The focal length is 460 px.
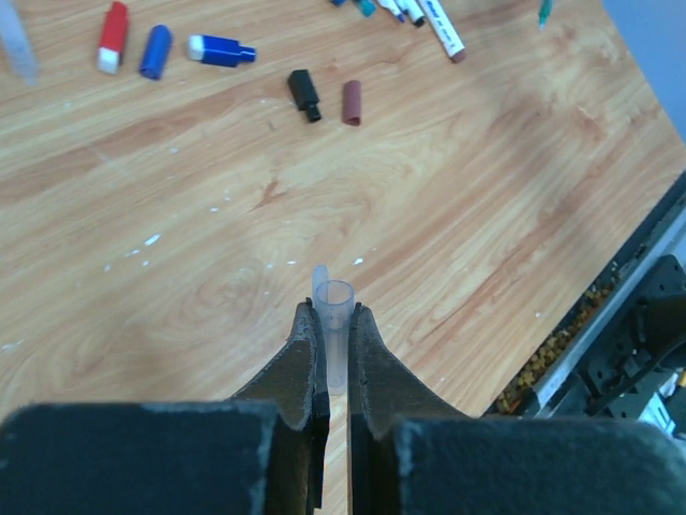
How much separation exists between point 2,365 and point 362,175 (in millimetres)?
228

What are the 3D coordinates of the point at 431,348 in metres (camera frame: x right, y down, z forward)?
(0.060, 0.061, 0.313)

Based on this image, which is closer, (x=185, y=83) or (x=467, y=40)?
(x=185, y=83)

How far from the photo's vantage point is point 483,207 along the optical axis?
0.369 metres

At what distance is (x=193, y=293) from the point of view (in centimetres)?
25.0

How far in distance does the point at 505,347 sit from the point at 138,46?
314mm

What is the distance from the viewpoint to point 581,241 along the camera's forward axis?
0.416 metres

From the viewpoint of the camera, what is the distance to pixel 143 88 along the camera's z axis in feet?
0.867

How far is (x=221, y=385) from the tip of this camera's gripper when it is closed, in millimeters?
125

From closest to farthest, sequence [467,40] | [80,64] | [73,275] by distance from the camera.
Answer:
[73,275], [80,64], [467,40]

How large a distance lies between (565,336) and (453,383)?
13.4cm

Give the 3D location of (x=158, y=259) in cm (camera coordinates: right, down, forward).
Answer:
(-9.8, 0.1, 24.6)

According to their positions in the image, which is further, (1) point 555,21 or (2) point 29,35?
(1) point 555,21

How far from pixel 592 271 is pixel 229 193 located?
0.326m

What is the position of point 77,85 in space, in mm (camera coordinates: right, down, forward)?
(-142, -92, 248)

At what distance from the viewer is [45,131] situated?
23.6cm

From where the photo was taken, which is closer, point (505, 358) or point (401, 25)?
point (505, 358)

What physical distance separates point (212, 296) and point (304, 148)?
0.378ft

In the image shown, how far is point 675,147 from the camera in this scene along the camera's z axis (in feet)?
1.787

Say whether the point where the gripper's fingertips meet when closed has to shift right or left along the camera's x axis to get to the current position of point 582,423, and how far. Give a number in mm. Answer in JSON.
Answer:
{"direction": "right", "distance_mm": 19}

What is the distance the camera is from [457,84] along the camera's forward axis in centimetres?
38.9

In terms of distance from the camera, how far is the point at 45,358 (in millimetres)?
213

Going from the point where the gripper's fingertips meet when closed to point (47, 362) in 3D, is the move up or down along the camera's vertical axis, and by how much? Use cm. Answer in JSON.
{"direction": "down", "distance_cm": 3.0}

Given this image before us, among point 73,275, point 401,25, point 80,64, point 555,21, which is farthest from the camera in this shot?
point 555,21

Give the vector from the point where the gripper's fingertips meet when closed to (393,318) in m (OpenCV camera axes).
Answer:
(0.034, 0.021, 0.156)

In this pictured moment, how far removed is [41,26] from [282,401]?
27.1cm

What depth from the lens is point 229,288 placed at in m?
0.260
